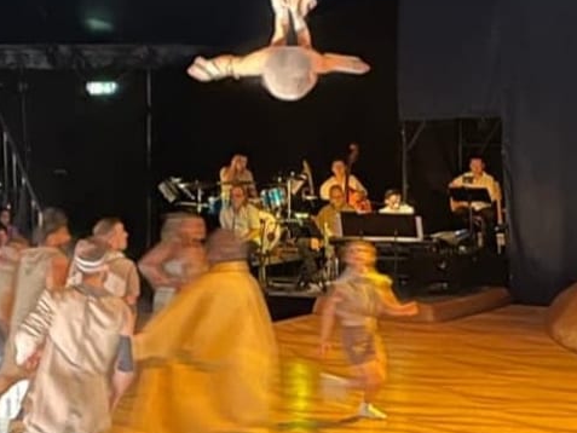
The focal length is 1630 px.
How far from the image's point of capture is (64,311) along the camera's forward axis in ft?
24.4

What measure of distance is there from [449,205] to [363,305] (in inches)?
343

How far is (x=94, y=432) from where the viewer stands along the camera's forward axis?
25.2 feet

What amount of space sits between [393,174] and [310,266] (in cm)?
280

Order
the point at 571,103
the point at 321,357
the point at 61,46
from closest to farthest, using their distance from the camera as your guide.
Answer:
1. the point at 321,357
2. the point at 571,103
3. the point at 61,46

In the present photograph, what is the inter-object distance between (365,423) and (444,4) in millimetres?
6455

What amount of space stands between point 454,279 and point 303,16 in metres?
5.46

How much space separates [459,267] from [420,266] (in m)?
0.43

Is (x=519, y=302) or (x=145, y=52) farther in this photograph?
(x=145, y=52)

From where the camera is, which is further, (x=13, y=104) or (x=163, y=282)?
(x=13, y=104)

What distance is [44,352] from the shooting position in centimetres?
753

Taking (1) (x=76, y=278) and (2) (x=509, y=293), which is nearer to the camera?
(1) (x=76, y=278)

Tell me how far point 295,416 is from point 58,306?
3.20 meters

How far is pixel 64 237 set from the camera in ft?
31.2

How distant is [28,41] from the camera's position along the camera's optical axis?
1754 centimetres

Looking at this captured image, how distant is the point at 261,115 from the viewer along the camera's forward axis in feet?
63.8

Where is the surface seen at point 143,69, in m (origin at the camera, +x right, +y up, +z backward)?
(-1.66, 1.68, -18.63)

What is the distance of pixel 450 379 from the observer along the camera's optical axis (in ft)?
38.6

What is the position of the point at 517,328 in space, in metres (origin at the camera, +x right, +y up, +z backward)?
(1.96, -0.96, -14.05)

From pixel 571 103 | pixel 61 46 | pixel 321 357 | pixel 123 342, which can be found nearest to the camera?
pixel 123 342

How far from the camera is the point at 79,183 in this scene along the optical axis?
18.0 meters

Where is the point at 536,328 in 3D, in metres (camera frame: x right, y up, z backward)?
(2.13, -0.96, -14.02)

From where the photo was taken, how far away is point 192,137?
63.3ft
